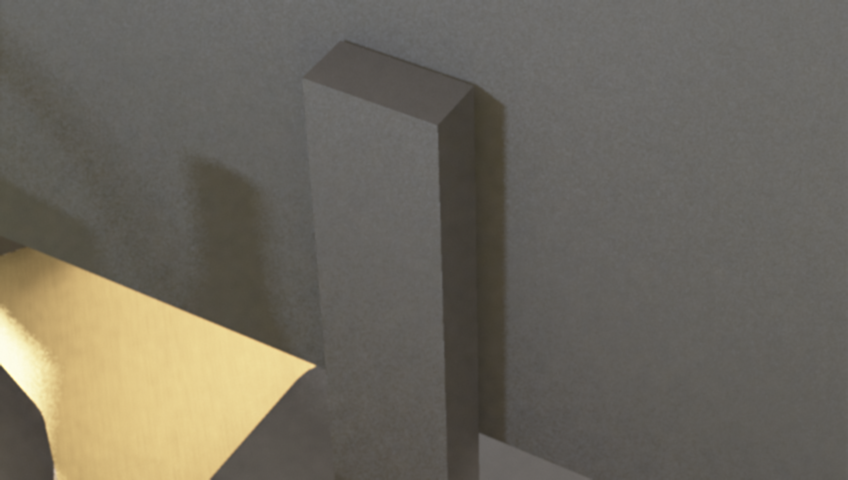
Operator: Under 60 centimetres from the camera, the surface at (114,291)? Reply YES or NO.
Robot: NO
Operator: The surface at (144,308) — depth, in cm?
Robot: 108.3 centimetres
Operator: Given 190 centimetres, is the surface at (145,161) nearer the camera than that? Reply YES or NO.
Robot: YES
Operator: From this vantage point, how far off is the surface at (51,22), in cm?
Robot: 86.0 centimetres
Operator: Compare the depth of the surface at (103,245) and the surface at (506,195). Which is farther?
Robot: the surface at (103,245)
Operator: What's the depth to the surface at (681,296), in cm?
Robot: 76.6 centimetres
